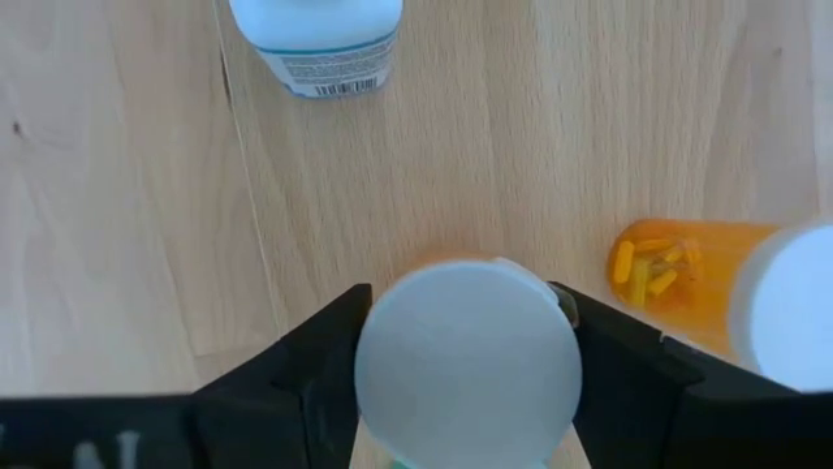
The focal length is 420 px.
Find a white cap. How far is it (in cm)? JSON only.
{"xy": [470, 362], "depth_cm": 8.3}
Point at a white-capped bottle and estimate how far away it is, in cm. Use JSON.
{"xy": [322, 39], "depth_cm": 8.9}
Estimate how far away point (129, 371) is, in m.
0.193
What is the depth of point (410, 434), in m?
0.084
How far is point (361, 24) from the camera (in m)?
0.086
